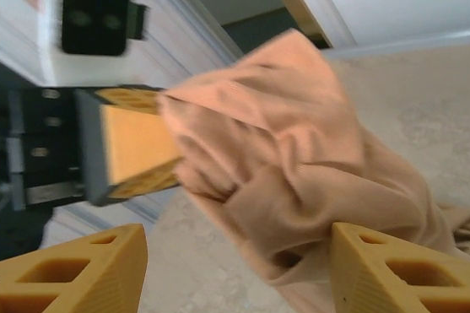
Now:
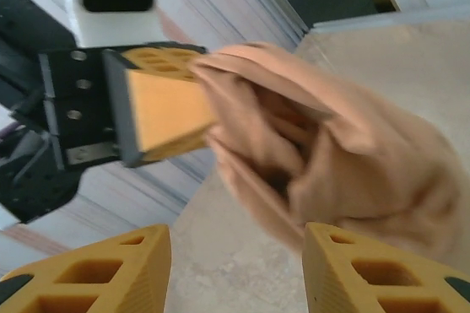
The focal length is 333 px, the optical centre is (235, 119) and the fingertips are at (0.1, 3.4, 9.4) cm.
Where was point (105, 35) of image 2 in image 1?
[76, 76]
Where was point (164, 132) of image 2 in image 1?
[136, 164]
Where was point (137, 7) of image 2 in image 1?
[110, 51]
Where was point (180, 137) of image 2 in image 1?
[152, 169]
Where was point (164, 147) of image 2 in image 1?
[134, 180]
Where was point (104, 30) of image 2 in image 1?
[76, 72]
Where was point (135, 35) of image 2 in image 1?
[106, 77]
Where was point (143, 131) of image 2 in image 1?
[115, 162]
